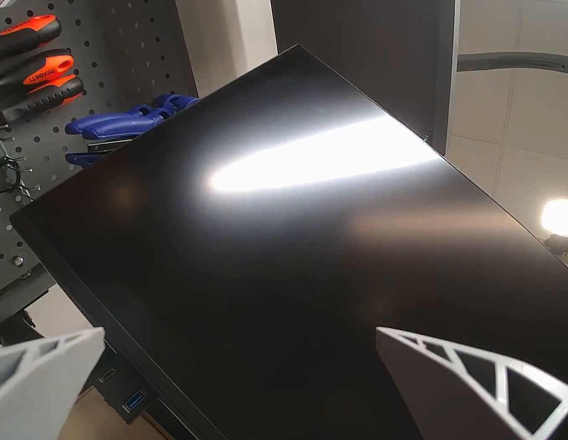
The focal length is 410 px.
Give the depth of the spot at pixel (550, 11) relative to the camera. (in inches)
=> 50.6 in
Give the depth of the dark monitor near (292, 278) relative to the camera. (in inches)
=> 12.3 in
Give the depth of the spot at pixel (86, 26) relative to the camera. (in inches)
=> 17.1 in
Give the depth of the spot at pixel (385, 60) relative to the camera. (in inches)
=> 23.6 in
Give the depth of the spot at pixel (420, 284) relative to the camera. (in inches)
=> 13.4 in
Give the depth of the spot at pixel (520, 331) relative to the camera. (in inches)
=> 13.5 in
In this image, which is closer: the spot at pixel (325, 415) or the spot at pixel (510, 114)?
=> the spot at pixel (325, 415)
